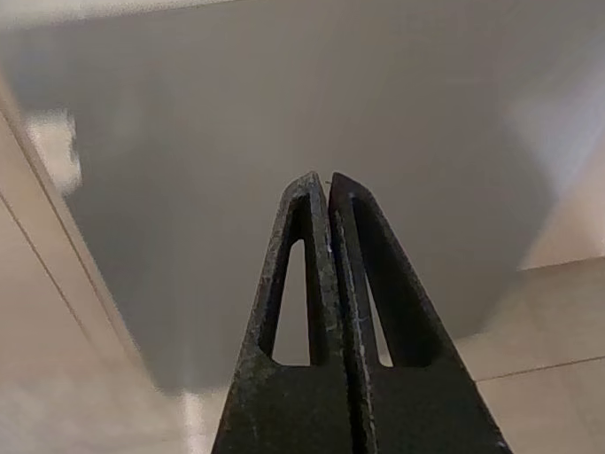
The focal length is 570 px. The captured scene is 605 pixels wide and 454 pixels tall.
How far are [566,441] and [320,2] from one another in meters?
0.951

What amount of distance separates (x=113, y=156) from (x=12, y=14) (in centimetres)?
16.4

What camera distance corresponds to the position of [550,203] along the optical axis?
814mm

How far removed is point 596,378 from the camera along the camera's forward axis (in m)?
1.127

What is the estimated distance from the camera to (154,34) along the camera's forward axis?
17.56 inches

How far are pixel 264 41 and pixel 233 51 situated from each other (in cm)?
2.8

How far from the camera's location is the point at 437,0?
0.489 m

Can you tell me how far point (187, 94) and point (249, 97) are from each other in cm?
5.7

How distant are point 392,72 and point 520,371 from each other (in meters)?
0.795

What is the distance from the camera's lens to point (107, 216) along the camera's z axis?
616 millimetres

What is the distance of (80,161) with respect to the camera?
54.0 cm

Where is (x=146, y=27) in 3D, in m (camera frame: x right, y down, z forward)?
(-0.123, -0.156, 0.440)

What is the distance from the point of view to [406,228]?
76.7cm

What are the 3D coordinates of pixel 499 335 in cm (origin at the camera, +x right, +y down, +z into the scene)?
(38.8, 21.5, 116.3)

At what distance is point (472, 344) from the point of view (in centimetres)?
115.1

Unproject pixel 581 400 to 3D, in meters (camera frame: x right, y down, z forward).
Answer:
(0.521, 0.324, 1.104)

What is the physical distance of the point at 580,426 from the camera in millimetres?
1080

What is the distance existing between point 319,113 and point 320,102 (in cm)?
1.4
